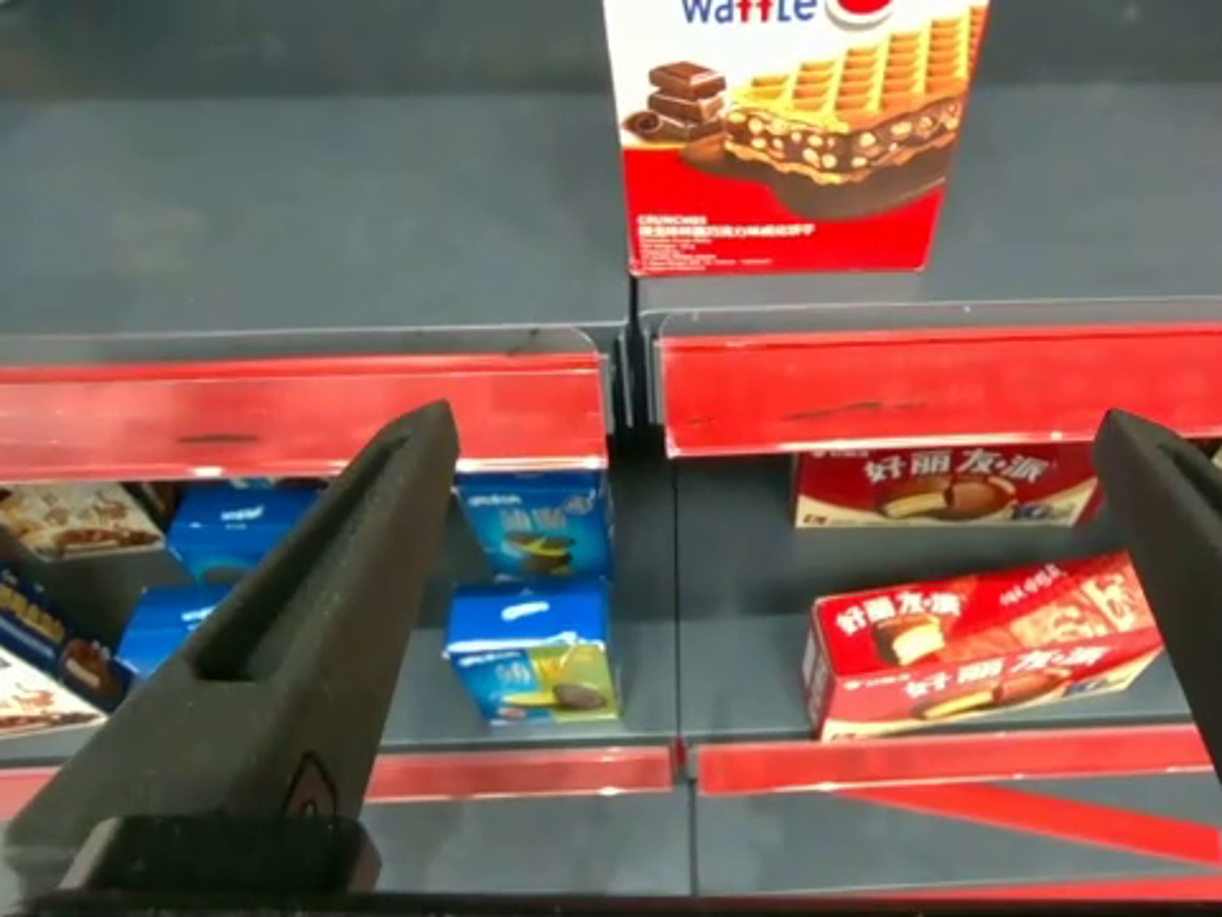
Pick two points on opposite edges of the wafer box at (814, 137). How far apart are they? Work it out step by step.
Physical size ≈ 9.8 cm
Endpoints: (622, 137), (955, 137)
Apparent size = 955 − 622 = 333 px
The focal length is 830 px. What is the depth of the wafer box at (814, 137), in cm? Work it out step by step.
Depth = focal length × physical size ÷ apparent size = 830 × 9.8 ÷ 333 = 24.4 cm
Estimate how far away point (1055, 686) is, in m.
0.59
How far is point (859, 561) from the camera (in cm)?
68.7
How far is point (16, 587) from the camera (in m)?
0.52
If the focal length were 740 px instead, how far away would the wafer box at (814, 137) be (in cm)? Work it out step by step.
Depth = focal length × physical size ÷ apparent size = 740 × 9.8 ÷ 333 = 21.8 cm
